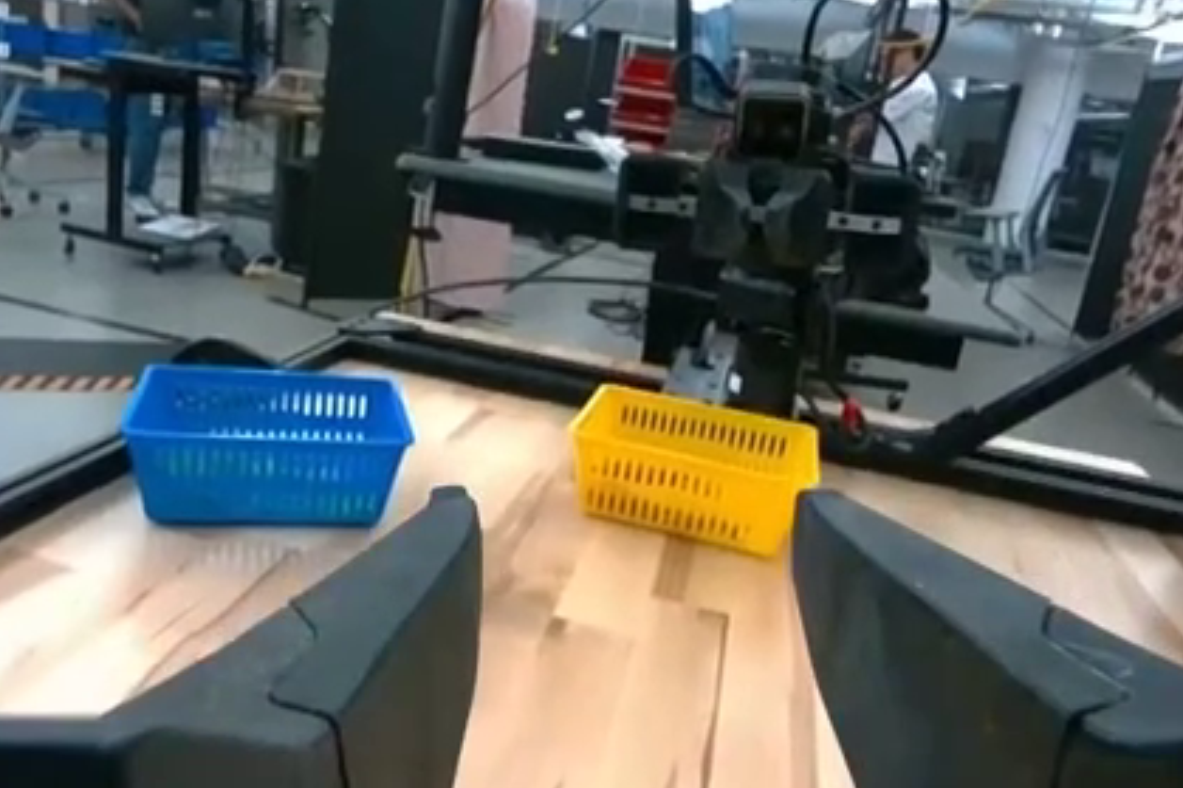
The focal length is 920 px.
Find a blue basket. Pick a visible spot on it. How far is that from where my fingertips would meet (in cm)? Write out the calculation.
Where the fingertips would meet: at (643, 527), depth ≈ 11.0 cm
Blue basket: at (263, 447), depth ≈ 48.1 cm
Forward = object depth − fingertip depth = 48.1 − 11.0 = 37.1 cm
Right of the fingertips ≈ -16.5 cm
Down from the fingertips ≈ 2.3 cm
Total distance = √(forward² + right² + down²) = √(37.1² + (-16.5)² + 2.3²) = 40.7 cm
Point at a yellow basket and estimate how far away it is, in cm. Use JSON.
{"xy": [698, 470], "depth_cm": 54.6}
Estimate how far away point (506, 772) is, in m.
0.35
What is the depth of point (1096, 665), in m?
0.06
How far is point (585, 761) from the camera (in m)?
0.36
